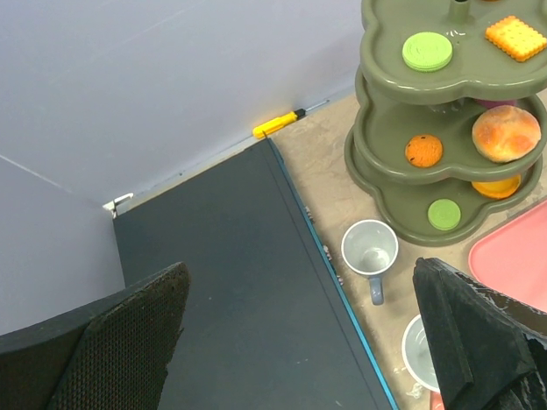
### Seen from the camera, would moving rightward make the gripper's sideways miss of the bottom tier near x=402, y=200 worse?
No

### Which way, left or right, should the bottom tier near x=402, y=200 be pushed, as seen from the camera, to bring it to the middle of the picture?
Left

